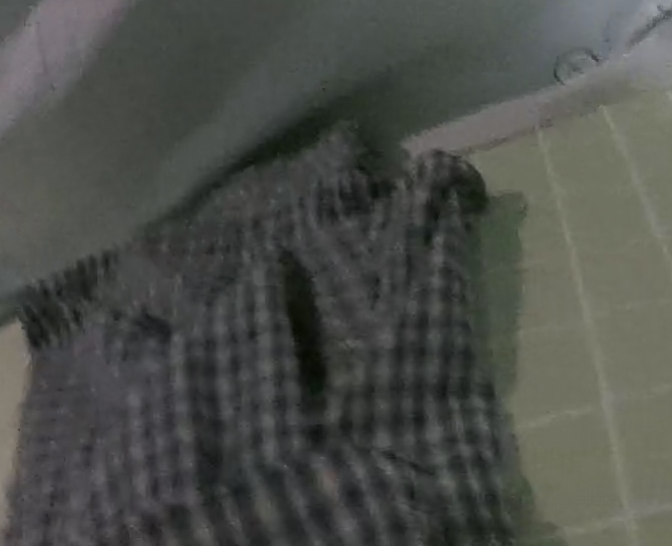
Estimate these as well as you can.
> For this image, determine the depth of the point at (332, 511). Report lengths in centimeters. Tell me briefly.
Seen from the camera, the point at (332, 511) lies at a depth of 18.9 centimeters.
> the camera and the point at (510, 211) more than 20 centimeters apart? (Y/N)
Y
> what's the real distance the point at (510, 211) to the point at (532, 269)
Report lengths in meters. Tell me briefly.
Straight-line distance, the point at (510, 211) to the point at (532, 269): 0.047 meters.
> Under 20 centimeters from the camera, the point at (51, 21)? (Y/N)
N
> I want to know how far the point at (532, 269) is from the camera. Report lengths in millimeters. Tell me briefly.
The point at (532, 269) has a depth from the camera of 300 millimeters.
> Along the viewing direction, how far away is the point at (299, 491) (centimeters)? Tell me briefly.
From the lens, the point at (299, 491) is about 19.6 centimeters away.
